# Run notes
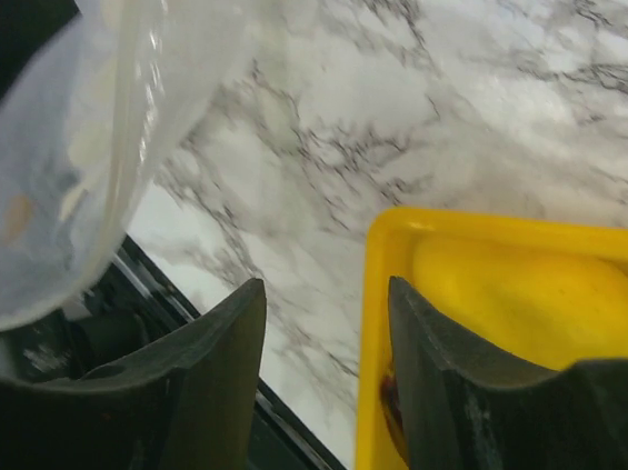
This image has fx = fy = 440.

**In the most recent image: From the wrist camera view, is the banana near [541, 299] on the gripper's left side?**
No

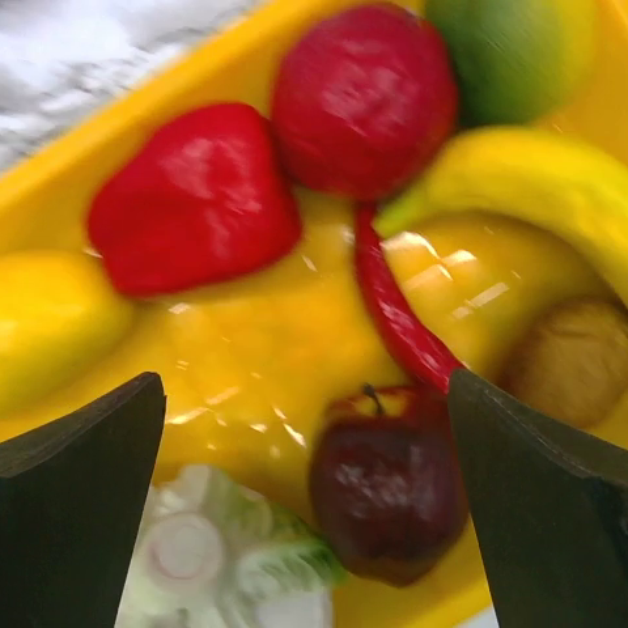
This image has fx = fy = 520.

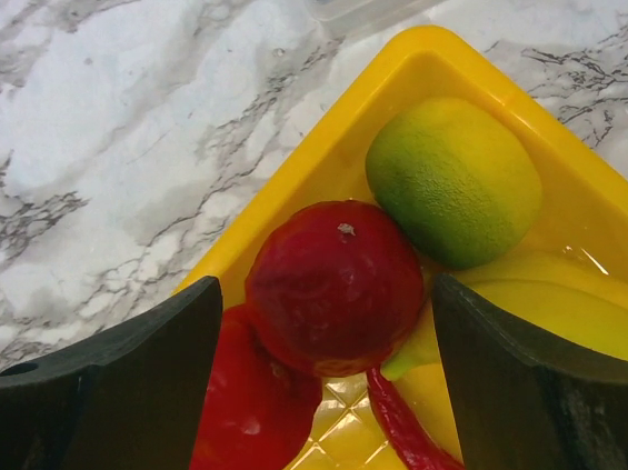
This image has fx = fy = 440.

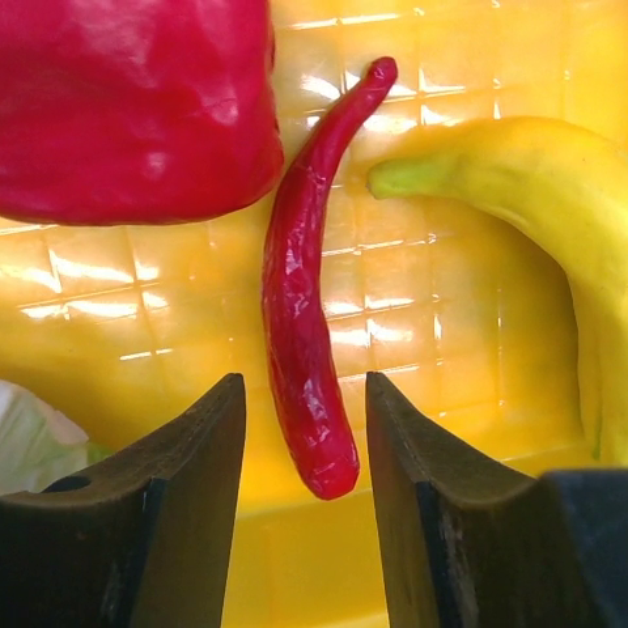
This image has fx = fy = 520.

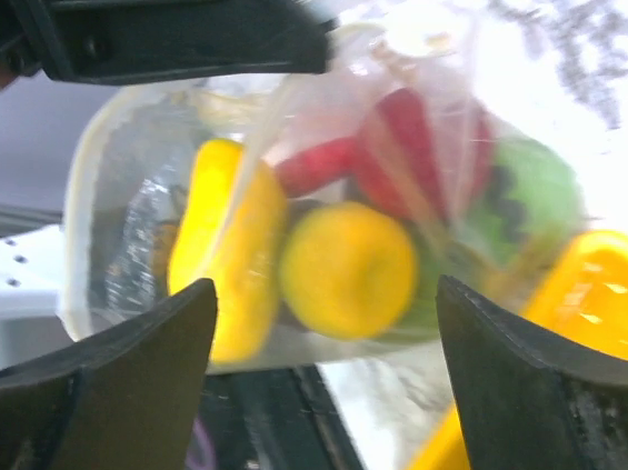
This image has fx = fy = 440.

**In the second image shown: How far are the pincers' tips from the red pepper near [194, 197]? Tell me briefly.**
My estimate: 88 millimeters.

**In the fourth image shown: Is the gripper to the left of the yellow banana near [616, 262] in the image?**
Yes

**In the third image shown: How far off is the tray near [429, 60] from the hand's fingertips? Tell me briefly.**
approx 96 millimeters

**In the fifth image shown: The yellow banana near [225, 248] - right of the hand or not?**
No

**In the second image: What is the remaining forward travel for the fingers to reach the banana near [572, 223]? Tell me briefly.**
68 millimeters more.

